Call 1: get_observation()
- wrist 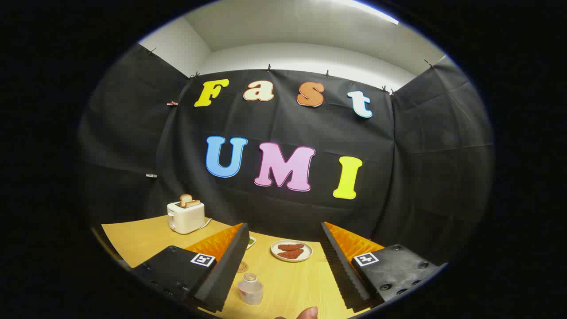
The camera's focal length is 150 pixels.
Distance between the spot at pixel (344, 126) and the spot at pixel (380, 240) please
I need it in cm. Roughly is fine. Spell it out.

Ninety-two centimetres

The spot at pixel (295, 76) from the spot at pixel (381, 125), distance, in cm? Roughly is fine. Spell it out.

Seventy-seven centimetres

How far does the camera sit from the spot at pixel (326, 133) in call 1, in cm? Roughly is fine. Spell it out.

Eighty-seven centimetres

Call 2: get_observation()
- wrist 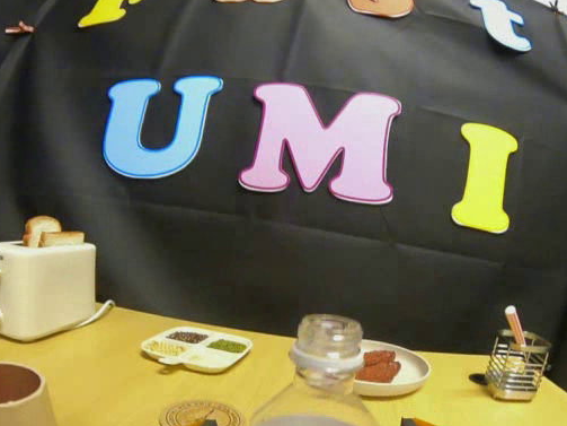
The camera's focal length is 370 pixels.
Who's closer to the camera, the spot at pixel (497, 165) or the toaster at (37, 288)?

The toaster at (37, 288)

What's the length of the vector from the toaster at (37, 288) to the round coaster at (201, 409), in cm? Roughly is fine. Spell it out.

Thirty-five centimetres

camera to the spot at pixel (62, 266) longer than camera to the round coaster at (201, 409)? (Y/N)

Y

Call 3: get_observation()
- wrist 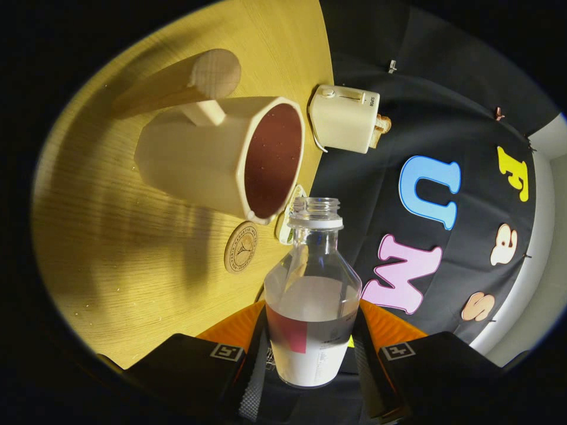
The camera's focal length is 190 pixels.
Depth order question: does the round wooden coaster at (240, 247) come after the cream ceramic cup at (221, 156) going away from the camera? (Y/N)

Y

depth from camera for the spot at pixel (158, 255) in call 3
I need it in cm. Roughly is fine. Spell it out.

Fifteen centimetres

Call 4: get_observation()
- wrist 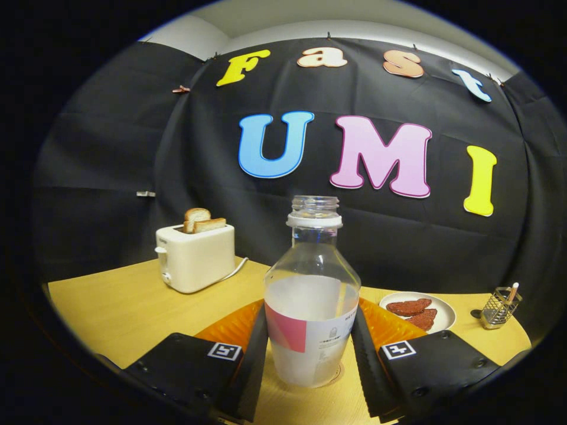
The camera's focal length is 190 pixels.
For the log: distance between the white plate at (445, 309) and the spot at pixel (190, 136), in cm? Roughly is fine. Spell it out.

One hundred thirty-two centimetres

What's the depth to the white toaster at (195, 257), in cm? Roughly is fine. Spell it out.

Forty-one centimetres

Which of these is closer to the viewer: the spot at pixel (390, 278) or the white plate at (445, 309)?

The white plate at (445, 309)

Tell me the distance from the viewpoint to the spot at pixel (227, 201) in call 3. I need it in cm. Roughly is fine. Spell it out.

Seven centimetres

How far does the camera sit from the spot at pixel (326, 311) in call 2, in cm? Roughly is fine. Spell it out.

Seventy-seven centimetres

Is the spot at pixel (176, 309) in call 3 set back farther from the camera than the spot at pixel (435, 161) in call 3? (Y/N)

N

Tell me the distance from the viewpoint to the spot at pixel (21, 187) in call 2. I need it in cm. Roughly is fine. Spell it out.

Ninety-two centimetres

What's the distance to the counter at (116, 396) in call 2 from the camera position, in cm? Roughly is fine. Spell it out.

Thirty-four centimetres

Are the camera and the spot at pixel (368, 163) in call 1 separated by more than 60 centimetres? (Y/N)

Y

